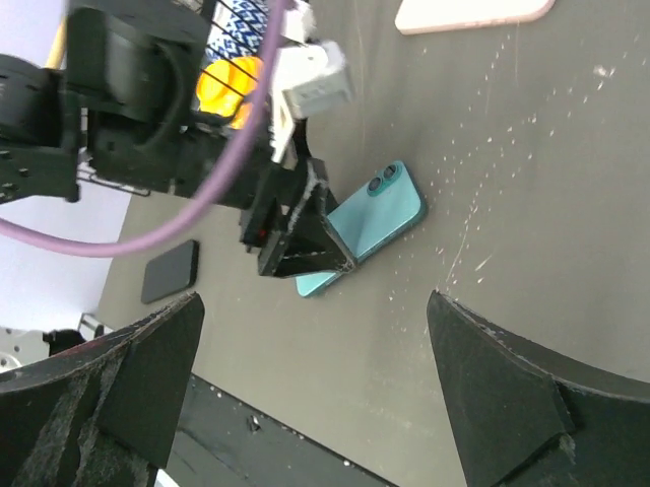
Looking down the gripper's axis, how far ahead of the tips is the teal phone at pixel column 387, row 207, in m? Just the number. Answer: 0.165
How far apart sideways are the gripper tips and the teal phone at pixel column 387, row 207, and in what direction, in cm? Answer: 5.8 to the right
